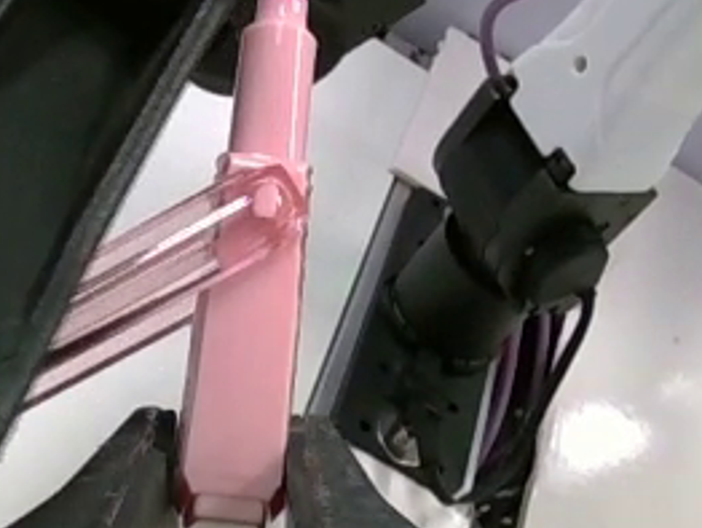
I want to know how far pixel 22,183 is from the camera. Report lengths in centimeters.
11.2 centimetres.
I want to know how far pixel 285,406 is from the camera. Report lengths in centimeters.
13.3 centimetres.
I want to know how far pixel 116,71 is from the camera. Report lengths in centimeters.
13.5 centimetres.
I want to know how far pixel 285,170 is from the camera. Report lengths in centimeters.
13.9 centimetres.
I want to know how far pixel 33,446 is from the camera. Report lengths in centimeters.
40.1 centimetres.
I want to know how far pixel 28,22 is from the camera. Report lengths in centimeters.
12.9 centimetres.
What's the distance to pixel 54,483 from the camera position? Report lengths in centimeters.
39.6 centimetres.
